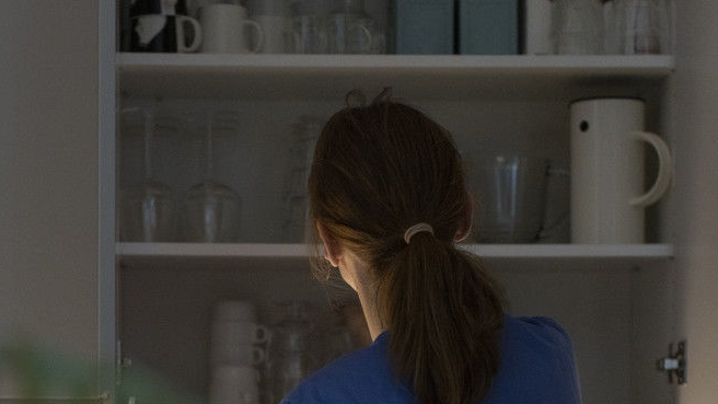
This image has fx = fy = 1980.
Let me know the depth of the drinking glass located at <147, 186>.
A: 601 centimetres B: 420 centimetres C: 294 centimetres D: 859 centimetres
=> C
Camera distance of the stemmed wine glass located at <212, 193>?
A: 600 centimetres B: 296 centimetres C: 146 centimetres
=> B
If I'm looking through this camera, how far away is the point at <46, 265>?
A: 88 centimetres B: 158 centimetres C: 282 centimetres D: 505 centimetres
=> C
Tell me how far into the scene the point at <475, 7> sits, measured from the camera.
A: 783 centimetres B: 477 centimetres C: 290 centimetres
=> C
